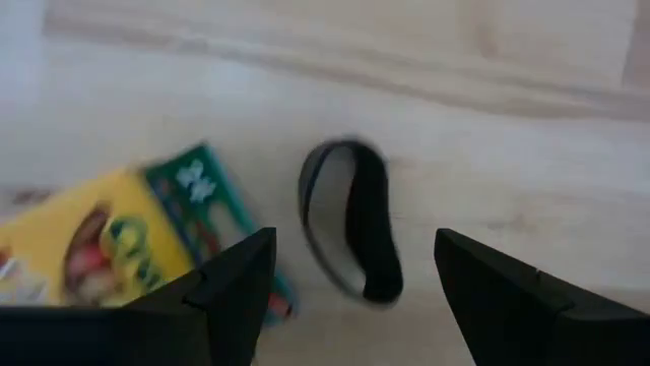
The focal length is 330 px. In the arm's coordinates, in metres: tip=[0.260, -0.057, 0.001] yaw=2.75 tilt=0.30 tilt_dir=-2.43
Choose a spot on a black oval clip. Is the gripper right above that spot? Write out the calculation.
Black oval clip: at (350, 219)
Where the gripper would land: (347, 230)
Error right in the image ≈ 0.002 m
Error up in the image ≈ 0.004 m
Image right, in the arm's axes = (cos(yaw), sin(yaw)) = (cos(2.75), sin(2.75)) = (-0.924, 0.382)
Image up, in the arm's axes = (-sin(yaw), cos(yaw)) = (-0.382, -0.924)
Move = error right · image right + error up · image up = 0.002 · (-0.924, 0.382) + 0.004 · (-0.382, -0.924) = (-0.003, -0.003) m
Goal = tip + move = (0.260, -0.057) + (-0.003, -0.003) = (0.257, -0.060) m
Length of the move = √((-0.003)² + (-0.003)²) = 0.004 m
Lined up (within 0.02 m)? 0.004 < 0.02, so yes
